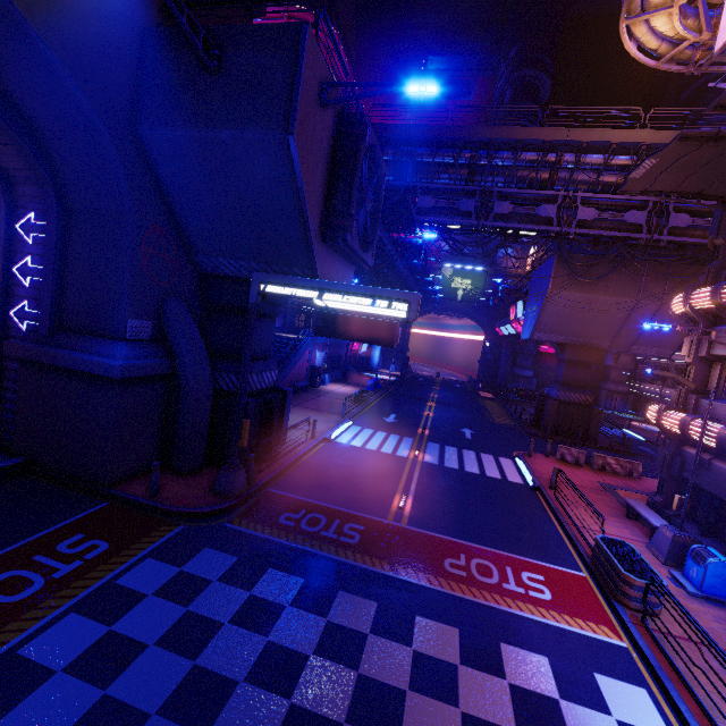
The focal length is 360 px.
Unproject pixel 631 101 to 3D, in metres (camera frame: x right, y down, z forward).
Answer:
(47.72, -46.51, 64.56)

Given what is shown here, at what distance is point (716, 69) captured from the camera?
20.8m

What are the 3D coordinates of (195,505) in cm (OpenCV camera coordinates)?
(-505, 429, 1095)

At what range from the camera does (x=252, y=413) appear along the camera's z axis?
13906 mm

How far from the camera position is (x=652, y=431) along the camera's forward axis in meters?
38.8

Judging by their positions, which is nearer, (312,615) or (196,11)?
(312,615)

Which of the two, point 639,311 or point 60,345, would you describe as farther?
point 639,311

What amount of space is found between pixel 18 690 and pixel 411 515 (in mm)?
10043

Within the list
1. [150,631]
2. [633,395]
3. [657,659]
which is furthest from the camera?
[633,395]

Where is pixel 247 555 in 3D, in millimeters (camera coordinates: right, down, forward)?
(-2966, 4953, 9352)

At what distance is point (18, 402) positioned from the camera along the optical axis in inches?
464

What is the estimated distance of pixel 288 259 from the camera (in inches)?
488

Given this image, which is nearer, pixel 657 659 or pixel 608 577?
pixel 657 659

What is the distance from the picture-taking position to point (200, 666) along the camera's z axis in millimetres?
6289

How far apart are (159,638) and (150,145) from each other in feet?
40.6

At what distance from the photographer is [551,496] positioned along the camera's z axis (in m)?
16.1

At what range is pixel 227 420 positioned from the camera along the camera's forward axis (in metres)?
13.9

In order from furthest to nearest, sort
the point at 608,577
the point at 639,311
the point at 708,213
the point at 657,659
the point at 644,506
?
the point at 639,311, the point at 708,213, the point at 644,506, the point at 608,577, the point at 657,659

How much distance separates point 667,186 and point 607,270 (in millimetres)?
13874

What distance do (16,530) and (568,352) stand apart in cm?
3271

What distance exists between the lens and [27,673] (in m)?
5.75

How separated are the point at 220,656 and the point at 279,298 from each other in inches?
471

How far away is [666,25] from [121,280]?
2906 centimetres
